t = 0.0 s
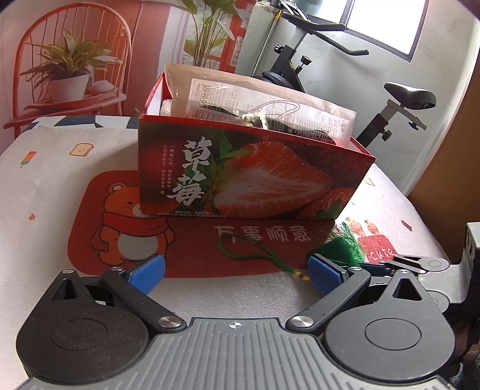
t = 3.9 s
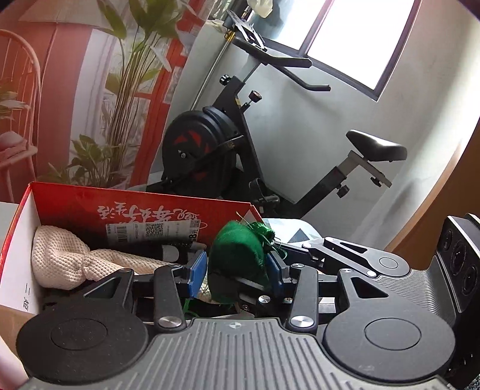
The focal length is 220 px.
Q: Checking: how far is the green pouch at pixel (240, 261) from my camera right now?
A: 14.6 cm
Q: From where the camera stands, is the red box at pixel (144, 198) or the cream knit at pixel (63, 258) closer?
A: the cream knit
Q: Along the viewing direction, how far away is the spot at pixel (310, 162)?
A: 109.1 cm
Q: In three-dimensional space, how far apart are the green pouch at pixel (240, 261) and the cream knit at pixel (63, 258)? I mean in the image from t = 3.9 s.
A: 19.3 cm
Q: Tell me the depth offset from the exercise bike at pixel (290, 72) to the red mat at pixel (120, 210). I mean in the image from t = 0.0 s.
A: -73.9 cm
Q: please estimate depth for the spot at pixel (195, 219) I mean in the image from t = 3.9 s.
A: 30.8 cm
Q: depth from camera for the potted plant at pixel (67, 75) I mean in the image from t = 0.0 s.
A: 47.5 cm
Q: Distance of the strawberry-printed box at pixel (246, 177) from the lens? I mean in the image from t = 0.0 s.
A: 25.7 cm
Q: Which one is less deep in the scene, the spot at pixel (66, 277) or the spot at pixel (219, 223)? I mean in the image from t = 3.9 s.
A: the spot at pixel (66, 277)
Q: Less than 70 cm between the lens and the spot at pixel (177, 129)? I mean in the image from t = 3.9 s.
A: nope
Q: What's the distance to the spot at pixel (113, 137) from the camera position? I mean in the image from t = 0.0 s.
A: 38.5 cm
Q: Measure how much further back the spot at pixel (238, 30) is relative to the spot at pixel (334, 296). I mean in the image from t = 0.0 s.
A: 69.7 cm
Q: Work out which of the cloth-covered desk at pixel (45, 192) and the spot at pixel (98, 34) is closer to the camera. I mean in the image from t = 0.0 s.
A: the cloth-covered desk at pixel (45, 192)
